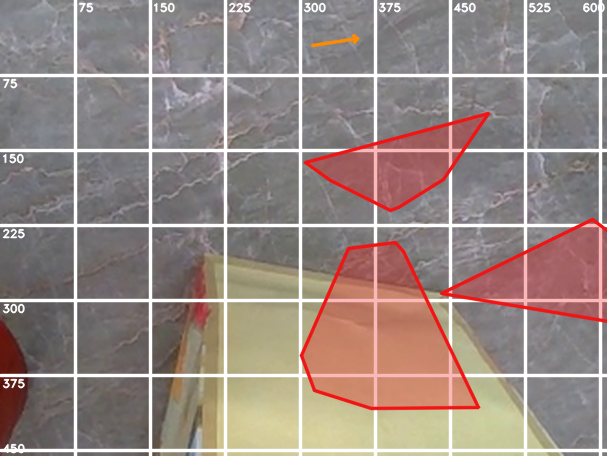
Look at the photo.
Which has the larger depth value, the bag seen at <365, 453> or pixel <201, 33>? Pixel <201, 33>.
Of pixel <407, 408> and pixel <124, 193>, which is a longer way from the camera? Pixel <124, 193>.
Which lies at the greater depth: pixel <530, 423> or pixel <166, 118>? Pixel <166, 118>.
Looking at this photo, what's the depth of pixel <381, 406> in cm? 21.8cm.
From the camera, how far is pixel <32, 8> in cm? 26.3cm.
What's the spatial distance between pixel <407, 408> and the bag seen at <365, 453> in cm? 3.0cm.
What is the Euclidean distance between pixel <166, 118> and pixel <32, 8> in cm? 6.3cm.
